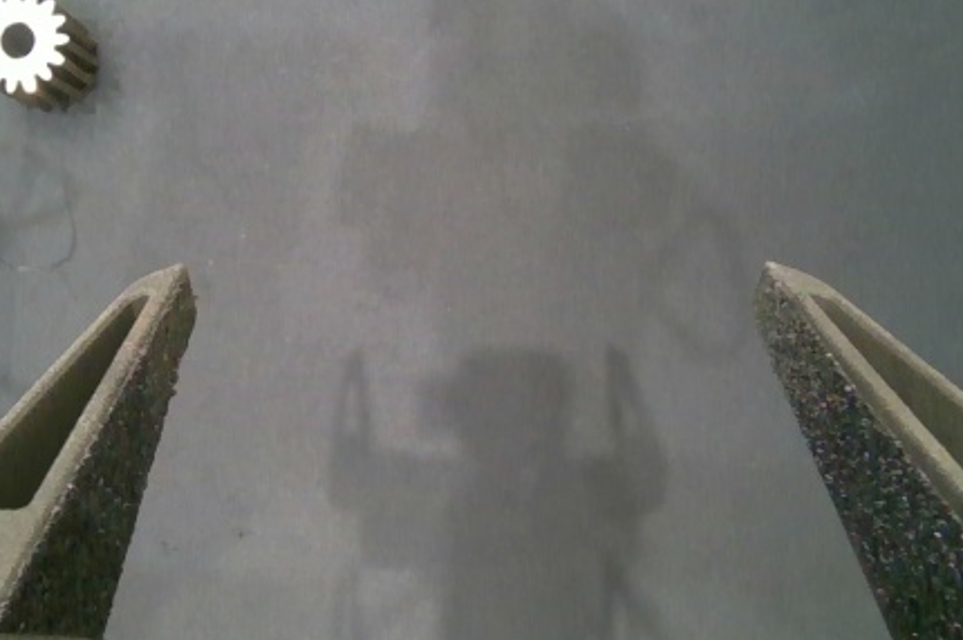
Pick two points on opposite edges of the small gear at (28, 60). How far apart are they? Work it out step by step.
Physical span ~ 4.0 cm
Endpoints: (11, 94), (57, 4)
Apparent span = sqrt((57 - 11)**2 + (94 - 4)**2) = 101 px
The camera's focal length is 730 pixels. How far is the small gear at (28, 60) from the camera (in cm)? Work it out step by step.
Depth = focal length * physical span / apparent span = 730 * 4.0 / 101 = 28.9 cm
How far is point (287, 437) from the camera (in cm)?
30.0
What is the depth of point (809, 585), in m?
0.280
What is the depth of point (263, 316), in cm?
30.2
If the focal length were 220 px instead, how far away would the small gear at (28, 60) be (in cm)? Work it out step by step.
Depth = focal length * physical span / apparent span = 220 * 4.0 / 101 = 8.7 cm
